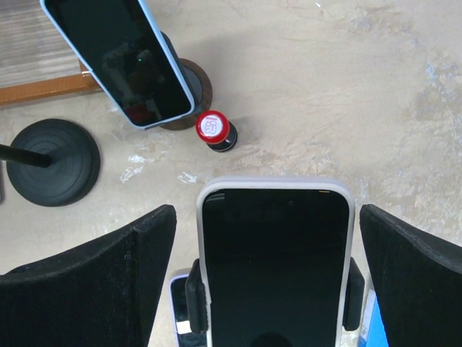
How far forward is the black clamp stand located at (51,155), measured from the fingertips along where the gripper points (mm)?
180
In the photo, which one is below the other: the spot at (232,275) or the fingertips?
the spot at (232,275)
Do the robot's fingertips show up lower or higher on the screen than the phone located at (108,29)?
lower
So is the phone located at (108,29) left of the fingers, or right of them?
left
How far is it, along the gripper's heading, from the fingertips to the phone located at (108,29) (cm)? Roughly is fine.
19
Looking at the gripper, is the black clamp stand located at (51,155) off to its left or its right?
left
